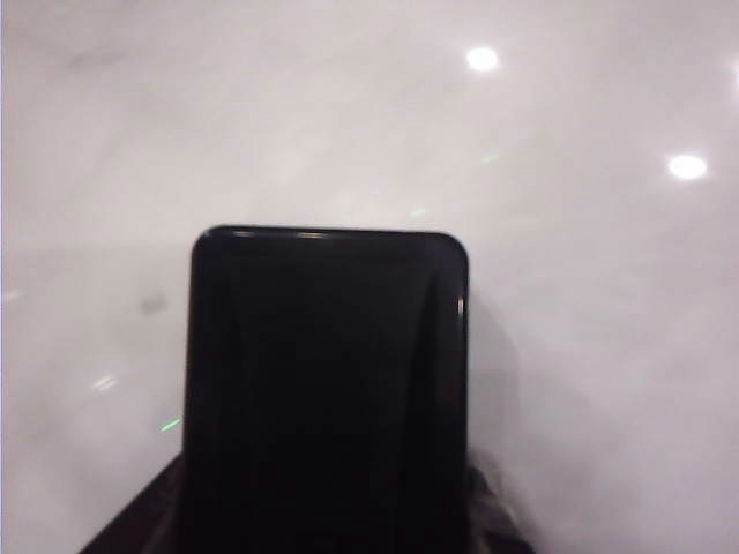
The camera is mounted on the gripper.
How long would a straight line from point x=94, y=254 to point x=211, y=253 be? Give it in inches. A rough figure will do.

Roughly 2in in a straight line.

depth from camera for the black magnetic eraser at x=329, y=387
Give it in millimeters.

Roughly 96mm from the viewpoint.

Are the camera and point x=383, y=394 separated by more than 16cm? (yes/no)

No

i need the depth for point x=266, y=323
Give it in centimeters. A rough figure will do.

Somewhere near 10cm.

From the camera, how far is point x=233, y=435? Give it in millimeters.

I'd say 94mm.

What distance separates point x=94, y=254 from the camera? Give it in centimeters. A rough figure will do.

14cm.

